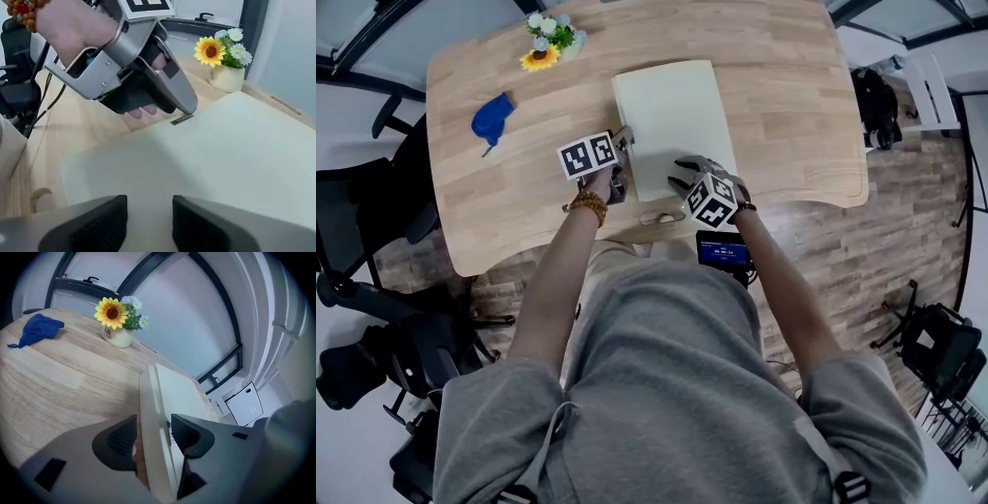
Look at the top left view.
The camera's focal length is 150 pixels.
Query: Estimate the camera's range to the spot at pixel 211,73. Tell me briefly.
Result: About 43.8 cm.
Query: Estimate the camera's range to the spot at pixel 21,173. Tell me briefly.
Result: About 16.8 cm.
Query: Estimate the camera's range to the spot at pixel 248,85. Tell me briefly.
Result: About 49.2 cm.
